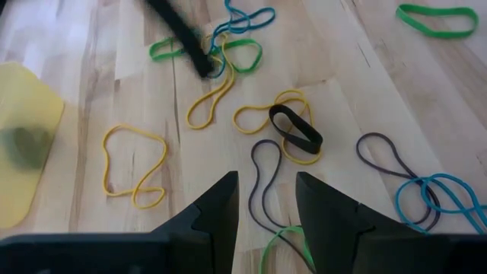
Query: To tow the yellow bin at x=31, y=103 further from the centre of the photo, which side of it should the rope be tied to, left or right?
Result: left
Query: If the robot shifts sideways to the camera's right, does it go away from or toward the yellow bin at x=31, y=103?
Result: away from
